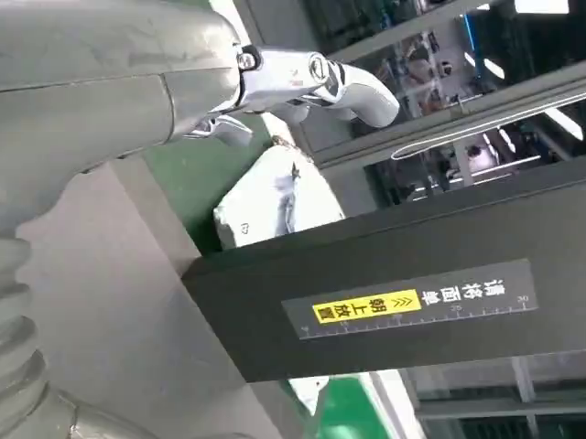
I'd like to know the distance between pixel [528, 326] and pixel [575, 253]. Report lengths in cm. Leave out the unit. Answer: 6.2
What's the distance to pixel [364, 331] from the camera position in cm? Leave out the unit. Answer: 30.3
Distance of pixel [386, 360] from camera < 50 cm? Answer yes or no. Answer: Yes.
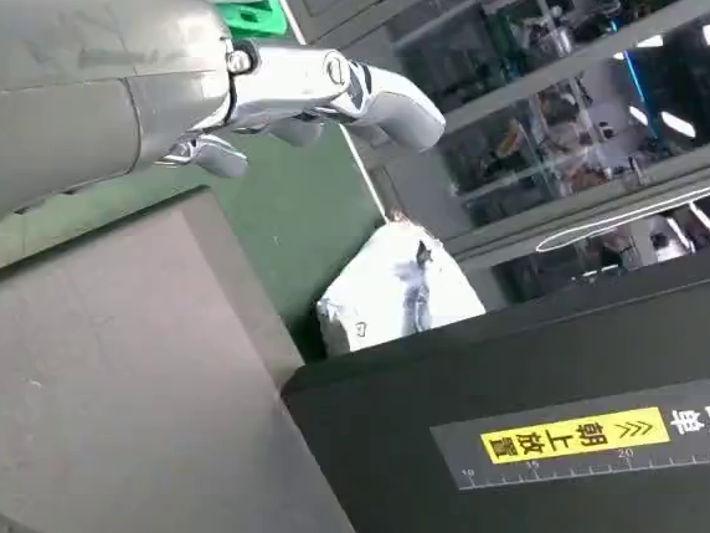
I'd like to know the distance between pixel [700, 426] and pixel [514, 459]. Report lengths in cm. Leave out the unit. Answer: 8.1
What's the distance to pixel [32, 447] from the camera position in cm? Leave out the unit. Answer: 17.4
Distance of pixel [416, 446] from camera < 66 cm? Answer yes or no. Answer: Yes.
